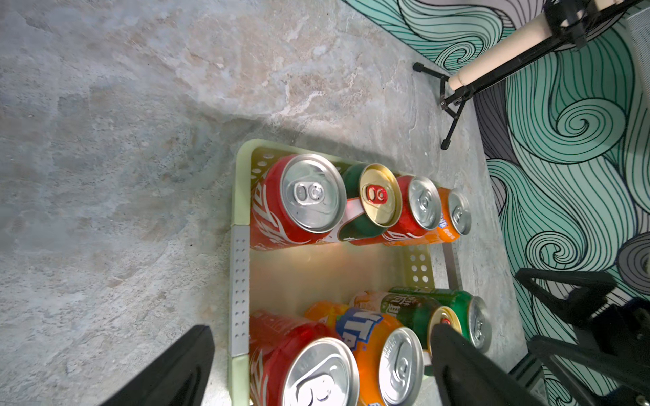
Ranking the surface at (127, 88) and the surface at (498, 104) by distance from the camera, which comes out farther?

The surface at (498, 104)

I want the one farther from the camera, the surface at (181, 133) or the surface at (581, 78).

The surface at (581, 78)

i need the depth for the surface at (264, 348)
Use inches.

6.0 inches

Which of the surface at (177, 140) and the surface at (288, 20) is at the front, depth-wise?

The surface at (177, 140)

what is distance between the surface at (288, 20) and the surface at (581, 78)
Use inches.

28.3 inches

